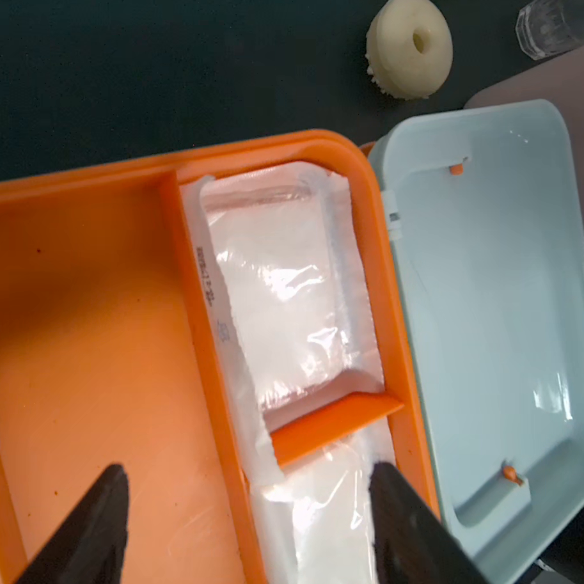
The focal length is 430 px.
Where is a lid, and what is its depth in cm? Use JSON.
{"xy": [474, 173], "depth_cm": 23.6}
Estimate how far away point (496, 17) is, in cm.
37.6
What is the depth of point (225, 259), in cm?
15.8
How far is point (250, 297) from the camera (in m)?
0.16
